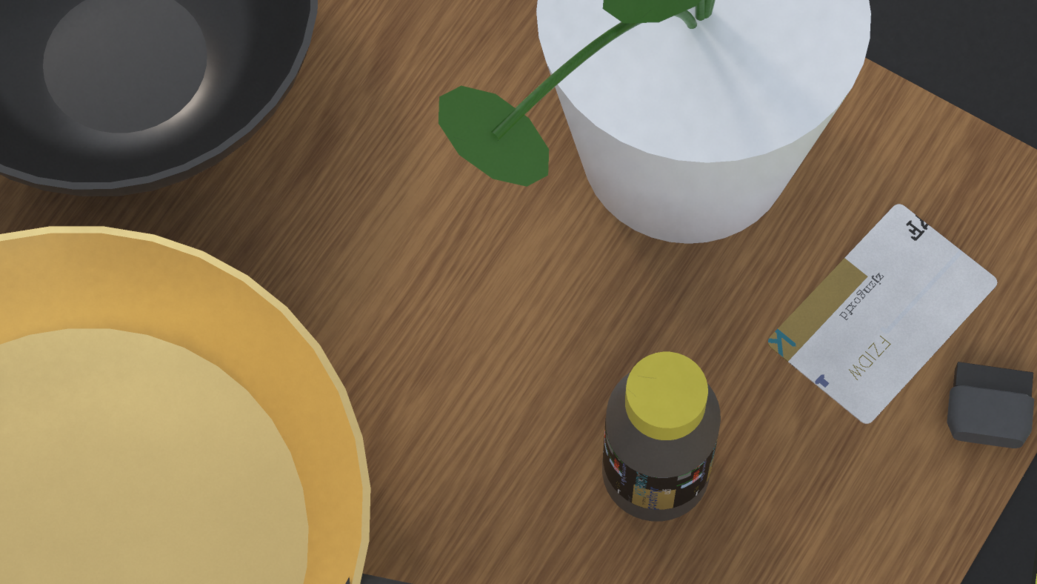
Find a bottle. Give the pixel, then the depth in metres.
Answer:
(660,437), 0.906 metres

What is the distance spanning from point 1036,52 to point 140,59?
1.261 feet

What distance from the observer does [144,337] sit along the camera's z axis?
100.4cm

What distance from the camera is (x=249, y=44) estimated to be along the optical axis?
1.050m

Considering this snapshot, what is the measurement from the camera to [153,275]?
0.985 metres

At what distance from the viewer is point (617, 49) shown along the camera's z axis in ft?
3.051

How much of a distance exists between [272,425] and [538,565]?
0.120 m

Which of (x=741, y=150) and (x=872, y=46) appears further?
(x=872, y=46)

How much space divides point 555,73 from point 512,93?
204 mm

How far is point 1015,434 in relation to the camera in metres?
0.976

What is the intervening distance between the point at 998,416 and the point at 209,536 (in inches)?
12.42

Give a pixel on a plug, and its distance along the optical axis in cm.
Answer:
[991, 405], 98.1 cm

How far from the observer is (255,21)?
105.1 cm

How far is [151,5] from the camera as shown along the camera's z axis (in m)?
1.065

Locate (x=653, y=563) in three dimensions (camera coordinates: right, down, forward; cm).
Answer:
(5.3, 10.7, 96.9)

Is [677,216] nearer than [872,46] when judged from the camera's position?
Yes

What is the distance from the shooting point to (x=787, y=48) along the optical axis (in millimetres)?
930

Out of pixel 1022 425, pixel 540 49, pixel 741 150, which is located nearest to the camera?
pixel 741 150

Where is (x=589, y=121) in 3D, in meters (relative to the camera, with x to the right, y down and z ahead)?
(0.026, -0.063, 0.921)
